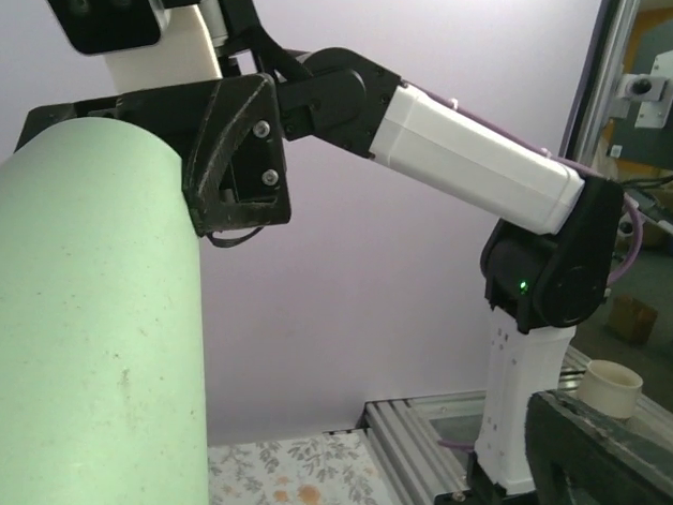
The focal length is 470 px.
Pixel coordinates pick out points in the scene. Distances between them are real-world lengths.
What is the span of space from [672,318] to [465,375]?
10.921 ft

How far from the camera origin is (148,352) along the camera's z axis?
0.259ft

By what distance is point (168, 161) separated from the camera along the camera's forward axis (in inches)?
5.81

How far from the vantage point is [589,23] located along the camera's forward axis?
0.719m

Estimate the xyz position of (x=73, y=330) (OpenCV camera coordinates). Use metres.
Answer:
(-0.041, 0.012, 0.070)

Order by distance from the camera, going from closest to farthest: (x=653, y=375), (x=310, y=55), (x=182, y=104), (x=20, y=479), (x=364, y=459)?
(x=20, y=479) < (x=182, y=104) < (x=310, y=55) < (x=364, y=459) < (x=653, y=375)

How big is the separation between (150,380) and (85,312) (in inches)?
0.60

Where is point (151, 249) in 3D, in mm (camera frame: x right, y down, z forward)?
(-41, -1, 101)

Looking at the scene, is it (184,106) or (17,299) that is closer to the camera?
(17,299)

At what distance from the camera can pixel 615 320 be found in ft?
10.274

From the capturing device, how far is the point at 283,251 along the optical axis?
68.3 cm

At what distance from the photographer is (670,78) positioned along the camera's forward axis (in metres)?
0.723

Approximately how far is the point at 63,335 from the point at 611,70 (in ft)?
2.854

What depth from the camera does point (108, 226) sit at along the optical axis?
96 mm

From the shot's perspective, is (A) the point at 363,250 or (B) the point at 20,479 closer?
(B) the point at 20,479

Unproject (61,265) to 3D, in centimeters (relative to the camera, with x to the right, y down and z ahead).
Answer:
(-4.8, 0.2, 7.9)

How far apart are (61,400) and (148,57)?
0.186m

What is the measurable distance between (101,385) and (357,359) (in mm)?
745

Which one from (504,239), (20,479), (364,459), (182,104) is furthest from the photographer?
(364,459)

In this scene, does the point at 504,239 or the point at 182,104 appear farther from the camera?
the point at 504,239

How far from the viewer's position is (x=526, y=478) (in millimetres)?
481

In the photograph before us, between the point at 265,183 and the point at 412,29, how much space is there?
1.731 feet

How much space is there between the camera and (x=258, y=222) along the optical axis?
0.607ft
